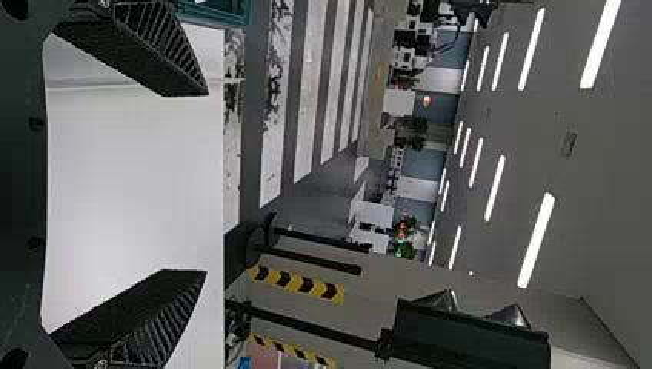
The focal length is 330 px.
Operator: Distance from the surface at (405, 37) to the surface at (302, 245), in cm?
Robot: 703 centimeters
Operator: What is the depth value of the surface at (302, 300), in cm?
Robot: 263 centimeters
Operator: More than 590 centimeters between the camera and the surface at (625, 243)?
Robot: no
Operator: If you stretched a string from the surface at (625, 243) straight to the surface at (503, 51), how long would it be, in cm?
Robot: 648 centimeters
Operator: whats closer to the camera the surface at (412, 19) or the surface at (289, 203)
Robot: the surface at (289, 203)
